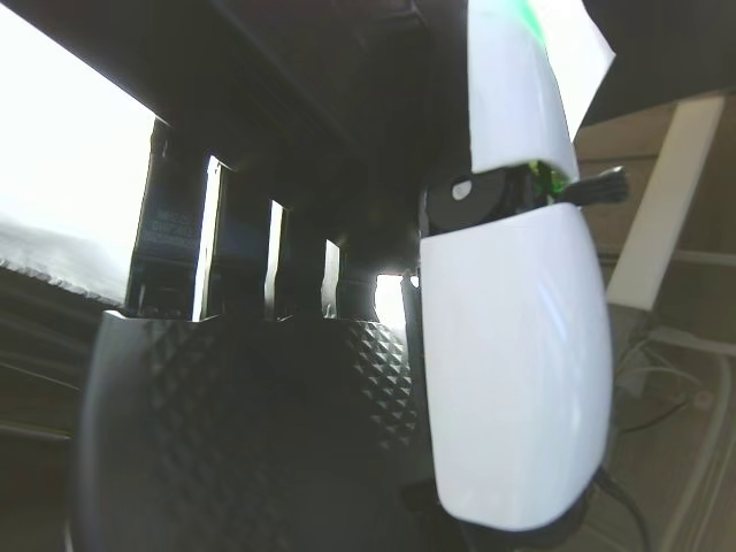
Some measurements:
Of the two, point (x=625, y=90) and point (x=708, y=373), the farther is point (x=708, y=373).
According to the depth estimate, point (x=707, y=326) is 183 centimeters from the camera.
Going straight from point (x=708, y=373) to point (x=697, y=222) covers 75 centimeters.
